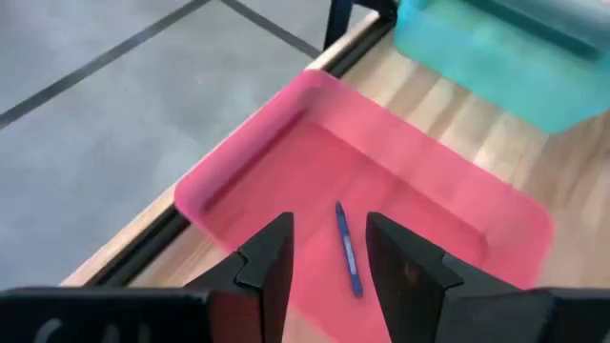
- For this image, determine the depth of point (25, 114). (in mm)
- ~1289 mm
- At what distance from the camera does point (507, 119) appear, in mm?
- ~374 mm
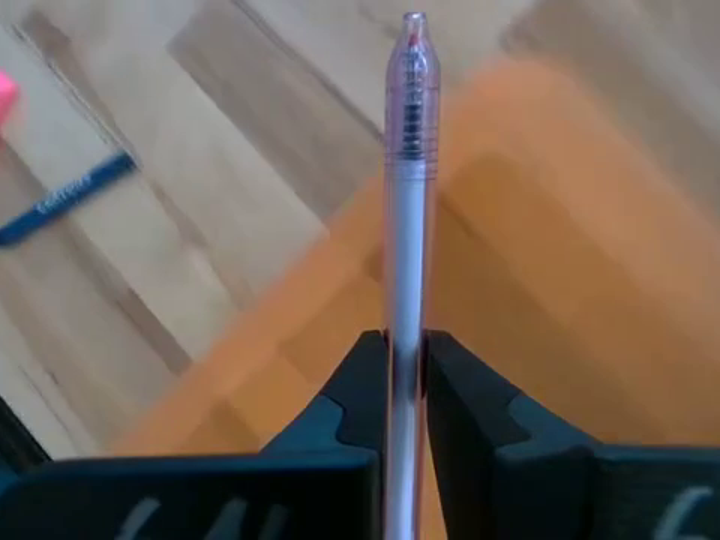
- For this image, determine the depth of point (290, 69). (in mm)
- ~207 mm
- At what distance from the camera does point (414, 126) appear, in mm?
- ~91 mm
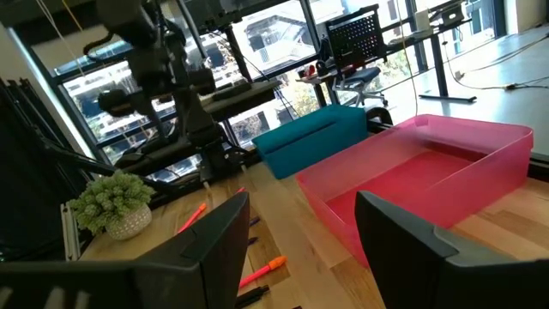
- For this image, determine the depth of point (15, 160). (in mm)
- ~633 mm
- At what distance from the camera does point (374, 191) appear, in mm?
- ~443 mm
